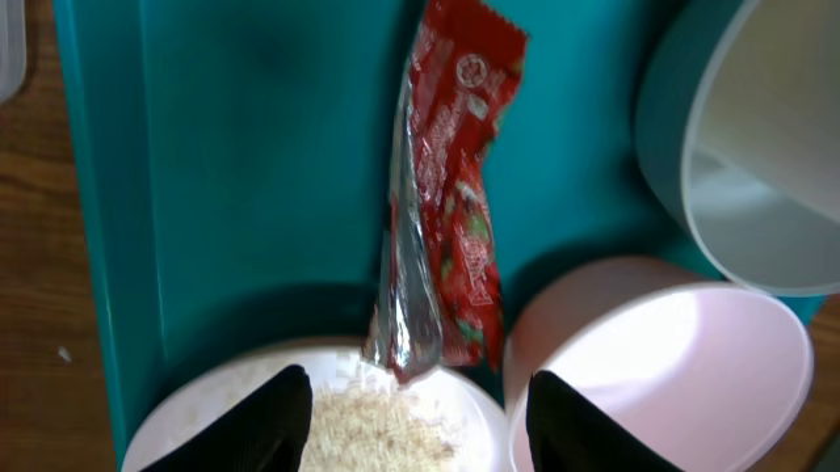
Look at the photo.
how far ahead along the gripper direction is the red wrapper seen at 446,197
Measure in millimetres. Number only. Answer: 60
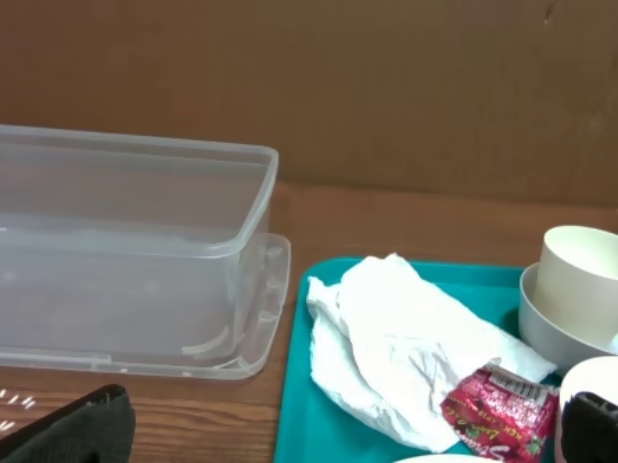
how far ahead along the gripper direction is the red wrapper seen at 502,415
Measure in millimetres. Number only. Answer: 123
